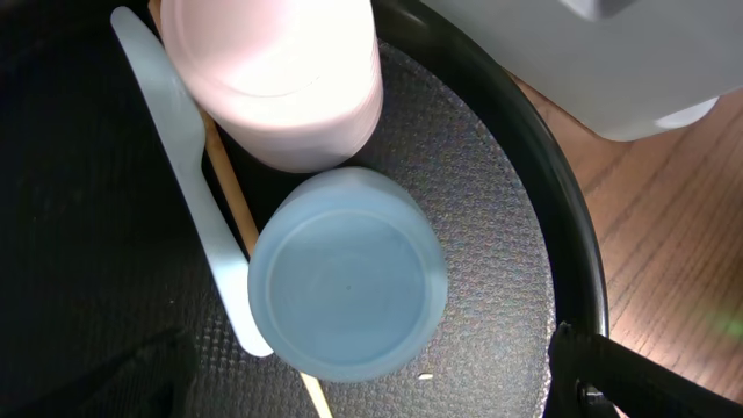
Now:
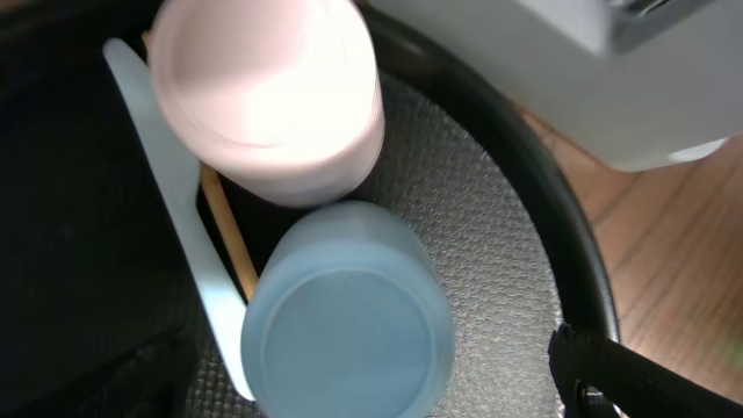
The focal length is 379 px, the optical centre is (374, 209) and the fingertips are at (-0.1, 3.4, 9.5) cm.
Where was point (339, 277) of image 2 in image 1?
[339, 220]
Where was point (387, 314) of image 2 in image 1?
[384, 255]
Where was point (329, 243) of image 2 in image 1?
[329, 191]
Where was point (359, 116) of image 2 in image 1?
[359, 79]
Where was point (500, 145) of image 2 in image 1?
[495, 114]
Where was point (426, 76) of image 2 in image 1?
[424, 45]
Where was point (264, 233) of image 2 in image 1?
[266, 200]
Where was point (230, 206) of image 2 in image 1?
[234, 172]
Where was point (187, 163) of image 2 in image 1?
[192, 126]
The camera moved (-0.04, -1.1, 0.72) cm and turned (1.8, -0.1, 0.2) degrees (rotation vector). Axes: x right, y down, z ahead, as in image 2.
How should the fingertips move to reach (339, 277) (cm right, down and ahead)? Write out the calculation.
Same point in image 1: (339, 220)
Lens distortion: small
Without the rotation = (339, 220) rotated by (-1.8, 0.1, -0.2) degrees = (340, 232)
Parallax in y = 232 − 277 = -45 px
Pixels from centre = 232 − 209 = 23 px
Depth = (focal length × move down − pixels from centre × move ahead) / parallax = (379 × (-1.1) − 23 × 0.72) / (-45) = (-416.9 − 16.56) / (-45) = -433.46 / (-45) = 9.6 cm
Right of the camera = (x − centre x) × depth / focal length = (339 − 374) × 9.6 / 379 = -0.9 cm
Down from the camera = (y − centre y) × depth / focal length = (277 − 209) × 9.6 / 379 = 1.7 cm
From the fingertips = (right, down, depth) − fingertips = (-0.9, 1.7, 9.6) − (-0.1, 3.4, 9.5) = (-0.8, -1.7, 0.1) cm
Between the fingers? maybe
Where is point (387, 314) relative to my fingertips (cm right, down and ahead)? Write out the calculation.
Same point in image 1: (384, 255)
Lens distortion: small
Without the rotation = (384, 255) rotated by (-1.8, 0.1, -0.2) degrees = (385, 267)
Parallax in y = 267 − 314 = -47 px
Pixels from centre = 267 − 209 = 58 px
Depth = (focal length × move down − pixels from centre × move ahead) / parallax = (379 × (-1.1) − 58 × 0.72) / (-47) = (-416.9 − 41.76) / (-47) = -458.66 / (-47) = 9.8 cm
Right of the camera = (x − centre x) × depth / focal length = (387 − 374) × 9.8 / 379 = 0.3 cm
Down from the camera = (y − centre y) × depth / focal length = (314 − 209) × 9.8 / 379 = 2.7 cm
From the fingertips = (right, down, depth) − fingertips = (0.3, 2.7, 9.8) − (-0.1, 3.4, 9.5) = (0.4, -0.7, 0.3) cm
Between the fingers? maybe
